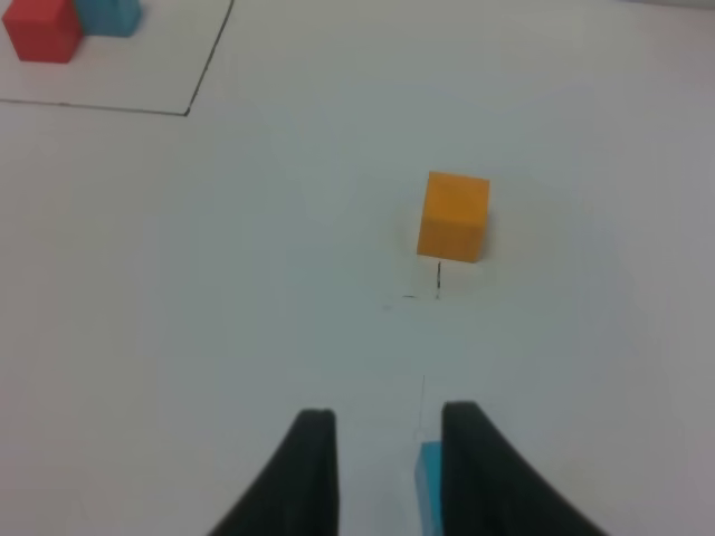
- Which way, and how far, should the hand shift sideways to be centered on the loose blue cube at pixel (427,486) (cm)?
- Right 3.1 cm.
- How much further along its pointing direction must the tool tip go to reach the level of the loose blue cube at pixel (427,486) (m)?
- 0.168 m.
